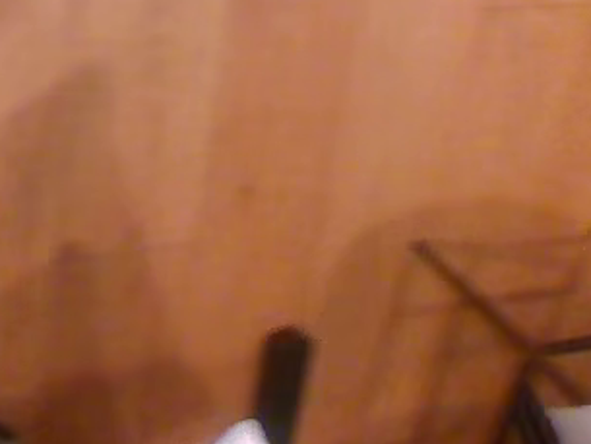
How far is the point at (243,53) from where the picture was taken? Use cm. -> The z-distance from the camera to the point at (243,53) is 75.5 centimeters.
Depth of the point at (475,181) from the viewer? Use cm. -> The distance between the lens and the point at (475,181) is 99.0 centimeters.
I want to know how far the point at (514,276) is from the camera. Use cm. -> The distance between the lens and the point at (514,276) is 110.1 centimeters.
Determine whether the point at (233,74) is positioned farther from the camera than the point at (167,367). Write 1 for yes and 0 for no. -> 0
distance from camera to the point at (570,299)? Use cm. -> The point at (570,299) sits 116.8 centimeters from the camera.
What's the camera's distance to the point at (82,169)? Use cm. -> The point at (82,169) sits 75.9 centimeters from the camera.
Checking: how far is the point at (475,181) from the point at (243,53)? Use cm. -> The point at (243,53) lies at a distance from the point at (475,181) of about 30.6 centimeters.
